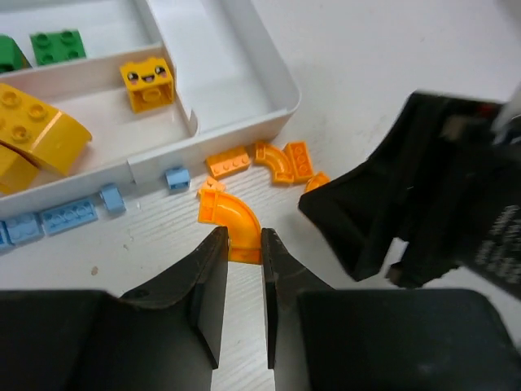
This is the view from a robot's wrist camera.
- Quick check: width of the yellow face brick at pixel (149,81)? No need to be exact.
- Roughly 3 cm.
